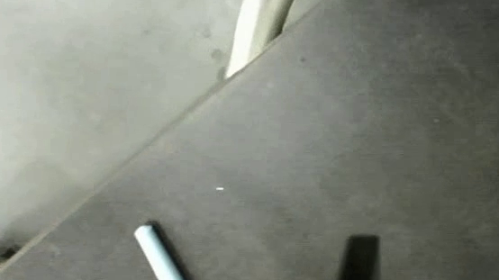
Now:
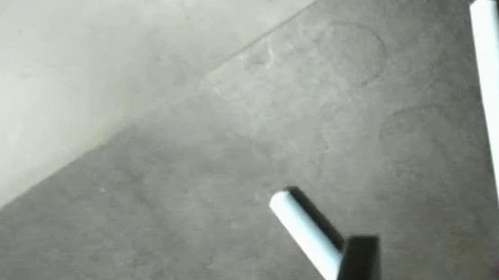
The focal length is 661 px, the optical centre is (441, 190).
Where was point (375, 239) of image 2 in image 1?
moved
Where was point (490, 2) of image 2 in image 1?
[150, 227]
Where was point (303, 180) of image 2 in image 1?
out of view
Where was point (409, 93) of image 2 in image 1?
[121, 278]
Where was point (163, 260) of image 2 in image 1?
out of view
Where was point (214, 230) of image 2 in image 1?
out of view
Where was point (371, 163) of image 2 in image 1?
out of view
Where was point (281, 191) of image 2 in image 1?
out of view
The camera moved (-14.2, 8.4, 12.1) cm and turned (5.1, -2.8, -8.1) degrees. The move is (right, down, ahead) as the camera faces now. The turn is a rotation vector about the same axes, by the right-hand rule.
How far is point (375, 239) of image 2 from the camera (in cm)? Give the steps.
In image 1: it moved, so can't triangulate
Estimated depth ≈ 15.1 cm
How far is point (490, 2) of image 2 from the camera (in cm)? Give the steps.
In image 1: (150, 227)
Lens distortion: small
Without the rotation = (150, 227) rotated by (-5.1, 2.8, 8.1) degrees = (180, 246)
Shift in x = 180 − 490 = -310 px
Pixels from centre = 180 − 441 = -261 px
Depth = (focal length × move right − pixels from centre × move ahead) ÷ shift = (661 × (-14.2) − (-261) × 12.1) ÷ (-310) = (-9386.2 − (-3158.1)) ÷ (-310) = -6228.1 ÷ (-310) = 20.1 cm
